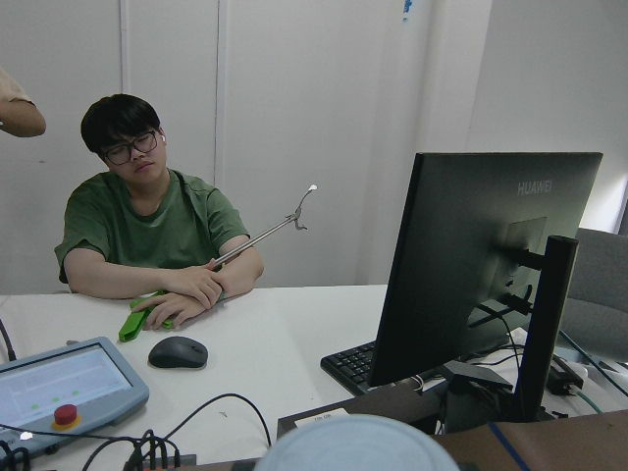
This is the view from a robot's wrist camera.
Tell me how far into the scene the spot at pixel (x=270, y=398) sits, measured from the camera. Somewhere near 0.77 m.
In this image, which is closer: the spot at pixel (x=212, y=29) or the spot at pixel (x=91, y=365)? It looks like the spot at pixel (x=91, y=365) is nearer.
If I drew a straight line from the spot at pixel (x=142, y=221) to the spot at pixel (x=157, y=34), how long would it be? My estimate is 1.15 m.
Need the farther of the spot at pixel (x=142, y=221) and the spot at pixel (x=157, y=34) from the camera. The spot at pixel (x=157, y=34) is further away.
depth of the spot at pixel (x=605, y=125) It's roughly 2.00 m from the lens.
